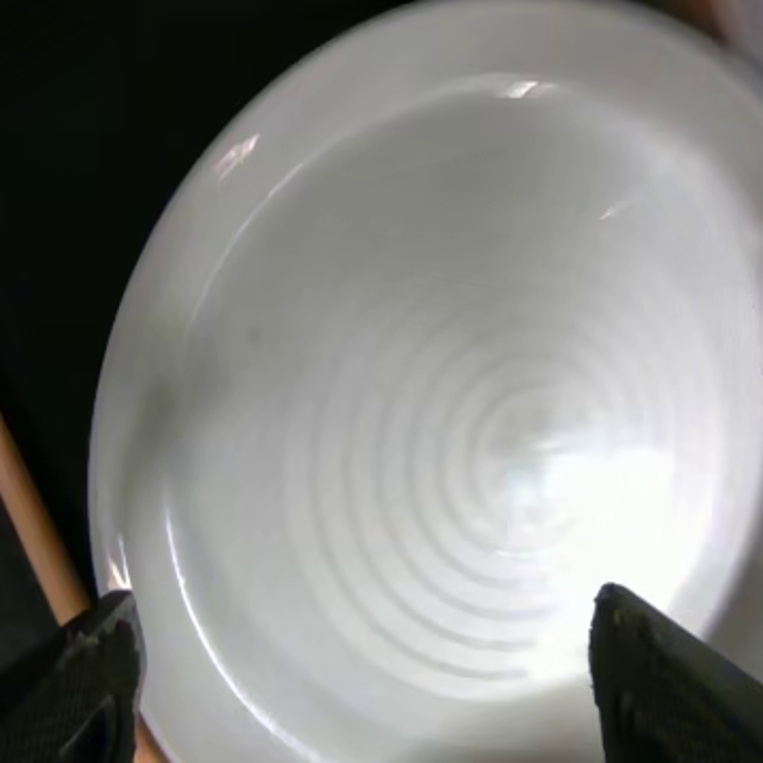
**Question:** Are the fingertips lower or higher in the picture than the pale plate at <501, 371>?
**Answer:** Lower.

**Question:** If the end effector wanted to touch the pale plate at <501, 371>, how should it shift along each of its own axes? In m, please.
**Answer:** Right: 0.031 m, up: 0.003 m, forward: 0.075 m.

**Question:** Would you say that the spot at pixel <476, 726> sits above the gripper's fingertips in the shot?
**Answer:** No.

